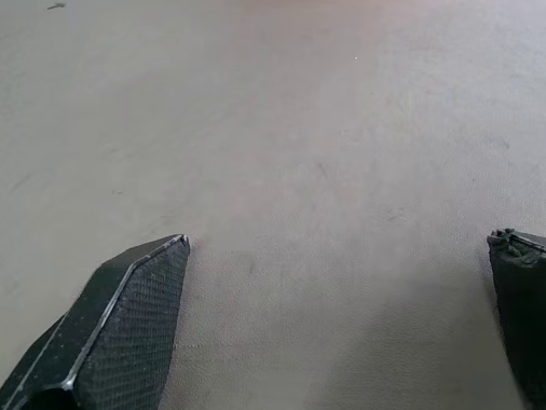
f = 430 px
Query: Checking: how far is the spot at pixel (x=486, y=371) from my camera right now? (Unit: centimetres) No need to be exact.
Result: 8 centimetres.
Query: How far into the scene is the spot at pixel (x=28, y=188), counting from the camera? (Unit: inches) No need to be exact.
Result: 5 inches.
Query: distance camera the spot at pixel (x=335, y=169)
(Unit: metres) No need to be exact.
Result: 0.12 metres.
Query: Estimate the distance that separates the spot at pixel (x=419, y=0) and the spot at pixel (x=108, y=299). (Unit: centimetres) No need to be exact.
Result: 16 centimetres.
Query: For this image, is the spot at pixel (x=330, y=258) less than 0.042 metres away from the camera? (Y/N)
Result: N.
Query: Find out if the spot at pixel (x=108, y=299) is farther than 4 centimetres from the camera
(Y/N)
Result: Y.
